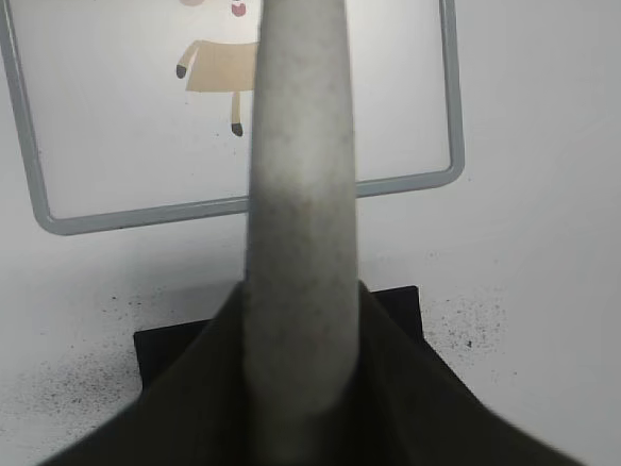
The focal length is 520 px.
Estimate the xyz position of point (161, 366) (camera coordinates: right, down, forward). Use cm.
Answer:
(-8.0, 7.1, 28.3)

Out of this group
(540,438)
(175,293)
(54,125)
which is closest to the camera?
(54,125)

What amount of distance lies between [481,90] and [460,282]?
10.3 cm

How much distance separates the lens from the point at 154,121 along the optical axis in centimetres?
25.6

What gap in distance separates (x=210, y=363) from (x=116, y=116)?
0.204 metres

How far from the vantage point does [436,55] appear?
26.2 cm

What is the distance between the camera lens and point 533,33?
266 mm

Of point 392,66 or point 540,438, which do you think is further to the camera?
point 540,438

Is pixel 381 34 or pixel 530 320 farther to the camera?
pixel 530 320

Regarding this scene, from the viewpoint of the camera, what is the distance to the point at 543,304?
0.296 m

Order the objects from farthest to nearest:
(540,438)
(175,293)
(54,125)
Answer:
(540,438) > (175,293) > (54,125)

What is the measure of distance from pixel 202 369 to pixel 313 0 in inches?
2.28

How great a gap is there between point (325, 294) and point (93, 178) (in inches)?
8.63

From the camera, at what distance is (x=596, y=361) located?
306 mm

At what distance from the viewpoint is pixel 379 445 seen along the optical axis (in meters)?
0.073

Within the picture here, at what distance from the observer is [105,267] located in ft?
0.898

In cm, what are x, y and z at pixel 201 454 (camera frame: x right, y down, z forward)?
(-1.3, 2.5, 6.1)

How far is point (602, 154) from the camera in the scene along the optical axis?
0.282 metres

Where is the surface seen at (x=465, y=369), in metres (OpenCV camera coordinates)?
(0.088, 0.077, 0.301)

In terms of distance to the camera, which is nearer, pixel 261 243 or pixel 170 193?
pixel 261 243

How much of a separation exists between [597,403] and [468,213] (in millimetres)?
140

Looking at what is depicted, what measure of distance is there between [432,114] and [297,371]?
0.219 m

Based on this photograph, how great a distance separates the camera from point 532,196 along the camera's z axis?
0.283m
